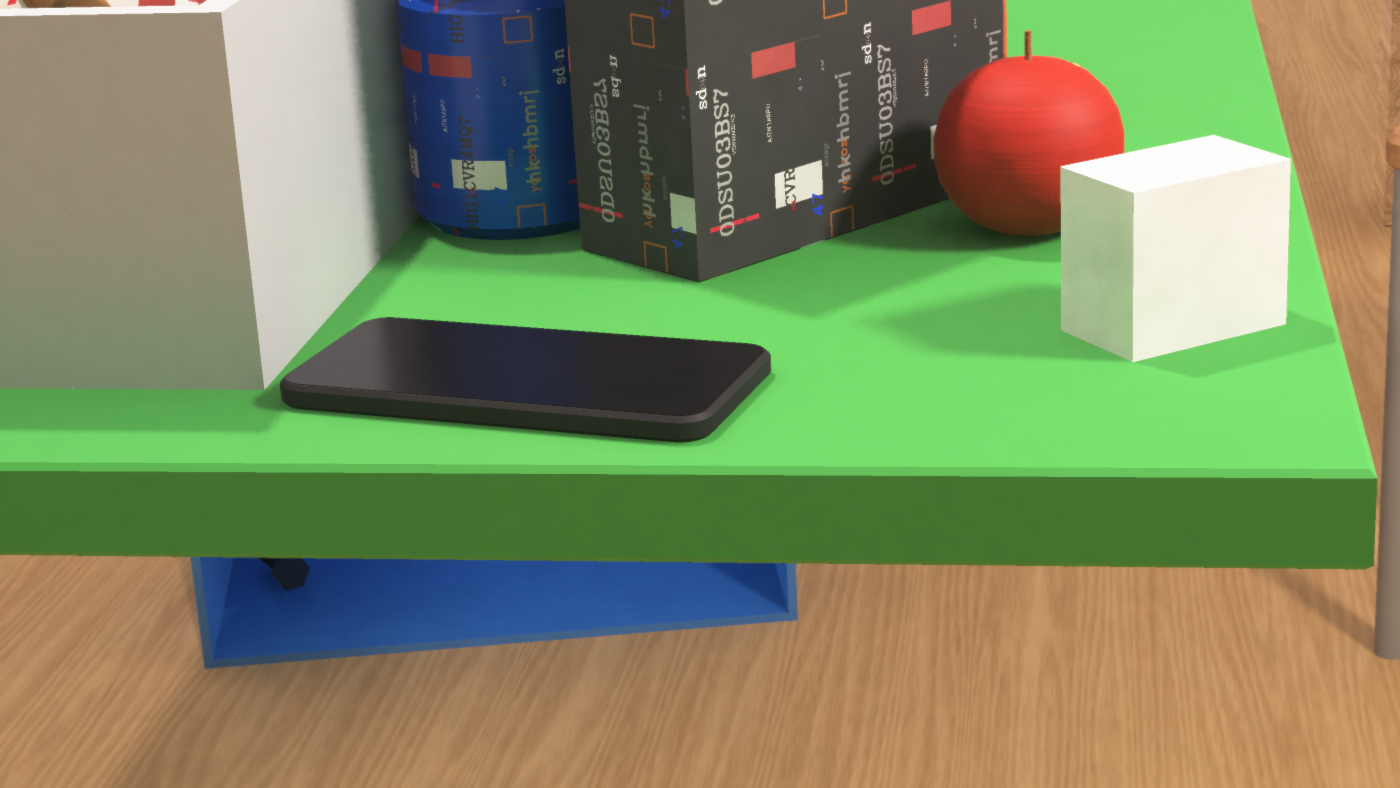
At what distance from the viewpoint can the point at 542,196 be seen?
37.54 inches

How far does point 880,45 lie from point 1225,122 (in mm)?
199

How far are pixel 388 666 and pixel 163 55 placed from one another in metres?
1.592

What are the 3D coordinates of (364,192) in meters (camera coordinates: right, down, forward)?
(-0.119, -0.071, 0.929)

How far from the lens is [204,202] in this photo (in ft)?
2.637

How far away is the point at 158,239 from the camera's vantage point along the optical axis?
2.659 ft

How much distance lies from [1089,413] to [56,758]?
160.8 centimetres

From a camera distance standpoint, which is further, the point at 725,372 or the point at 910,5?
the point at 910,5

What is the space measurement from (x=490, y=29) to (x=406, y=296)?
0.102 metres

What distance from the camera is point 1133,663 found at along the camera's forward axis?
2.270 metres

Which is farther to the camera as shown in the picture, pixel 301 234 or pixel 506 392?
pixel 301 234

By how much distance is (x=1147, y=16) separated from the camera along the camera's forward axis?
1.262m

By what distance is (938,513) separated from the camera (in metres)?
0.737

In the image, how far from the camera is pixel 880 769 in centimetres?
211.4

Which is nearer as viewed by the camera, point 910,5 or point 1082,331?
point 1082,331

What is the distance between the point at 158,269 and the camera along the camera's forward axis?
81.4cm

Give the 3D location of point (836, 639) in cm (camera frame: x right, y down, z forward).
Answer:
(12.2, 21.9, 234.4)
